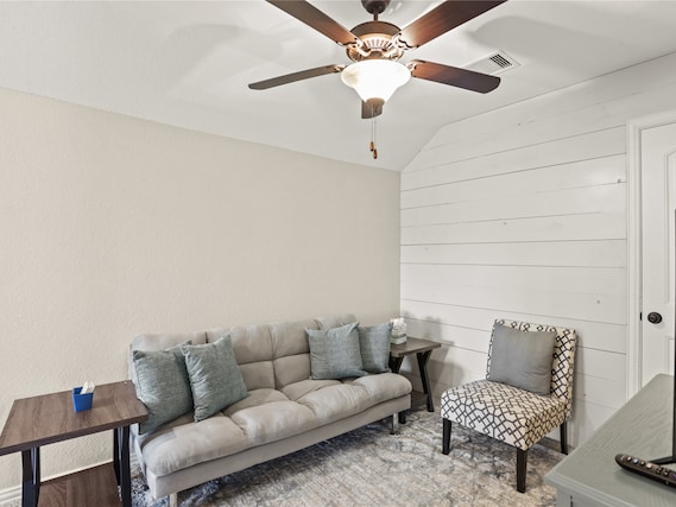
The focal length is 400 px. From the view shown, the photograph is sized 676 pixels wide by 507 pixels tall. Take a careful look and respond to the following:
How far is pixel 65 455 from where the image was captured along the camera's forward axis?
2530 millimetres

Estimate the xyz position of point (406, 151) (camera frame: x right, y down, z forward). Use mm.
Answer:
(682, -1005, 3927)

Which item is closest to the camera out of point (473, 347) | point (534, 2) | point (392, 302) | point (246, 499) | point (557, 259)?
point (534, 2)

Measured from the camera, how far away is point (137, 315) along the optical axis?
9.08ft

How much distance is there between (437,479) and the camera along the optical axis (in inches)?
98.4

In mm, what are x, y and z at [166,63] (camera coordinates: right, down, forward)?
(-997, -1112, 2398)

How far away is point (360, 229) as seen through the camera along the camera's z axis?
3.95m

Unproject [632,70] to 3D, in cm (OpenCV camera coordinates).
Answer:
(192, -119, 254)

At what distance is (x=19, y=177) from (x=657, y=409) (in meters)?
3.30

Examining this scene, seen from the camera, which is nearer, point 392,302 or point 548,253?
point 548,253

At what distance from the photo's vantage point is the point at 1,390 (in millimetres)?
2333

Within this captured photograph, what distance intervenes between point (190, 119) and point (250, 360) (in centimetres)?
179

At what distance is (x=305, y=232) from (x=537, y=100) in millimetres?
2143

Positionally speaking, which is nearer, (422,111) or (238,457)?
(238,457)

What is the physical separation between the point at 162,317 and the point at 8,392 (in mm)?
878

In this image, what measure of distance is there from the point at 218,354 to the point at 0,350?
1155 mm

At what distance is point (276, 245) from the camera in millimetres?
3413

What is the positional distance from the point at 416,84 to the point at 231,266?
1943mm

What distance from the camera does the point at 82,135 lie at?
2578 mm

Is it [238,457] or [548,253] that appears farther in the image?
[548,253]

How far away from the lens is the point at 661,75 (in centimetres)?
242

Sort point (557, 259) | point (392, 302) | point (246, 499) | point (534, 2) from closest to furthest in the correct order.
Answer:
point (534, 2) → point (246, 499) → point (557, 259) → point (392, 302)

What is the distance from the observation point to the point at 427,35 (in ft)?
5.20
